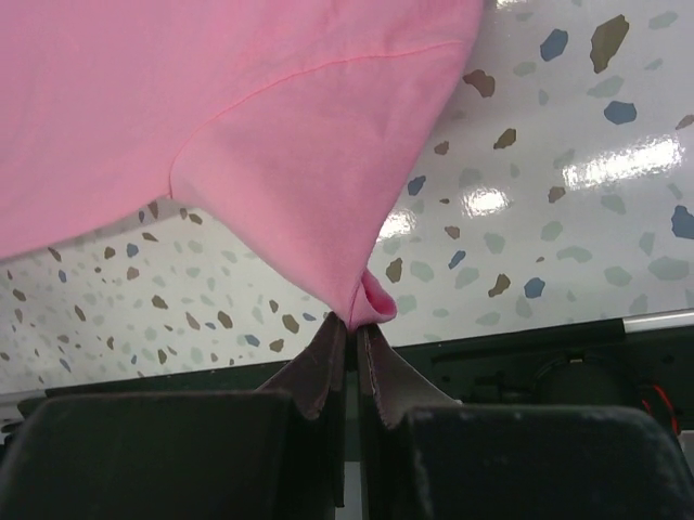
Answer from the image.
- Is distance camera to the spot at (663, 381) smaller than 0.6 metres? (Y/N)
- Y.
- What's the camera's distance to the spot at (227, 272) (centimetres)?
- 37.2 centimetres.
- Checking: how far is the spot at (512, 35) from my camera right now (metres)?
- 0.231 metres.
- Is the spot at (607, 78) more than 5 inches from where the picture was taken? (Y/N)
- Y.
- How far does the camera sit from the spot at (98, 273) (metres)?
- 0.435 metres.
